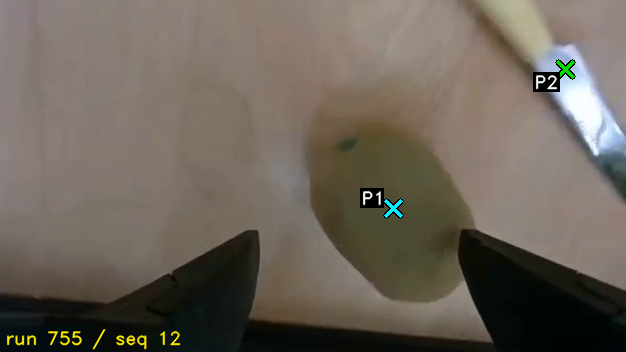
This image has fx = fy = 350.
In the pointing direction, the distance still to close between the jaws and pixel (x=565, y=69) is 0.05 m.
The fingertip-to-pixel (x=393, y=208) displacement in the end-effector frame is 0.01 m right, 0.01 m up and 0.01 m forward.
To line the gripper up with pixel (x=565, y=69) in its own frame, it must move 0.05 m up.
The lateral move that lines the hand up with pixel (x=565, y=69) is 0.08 m right.
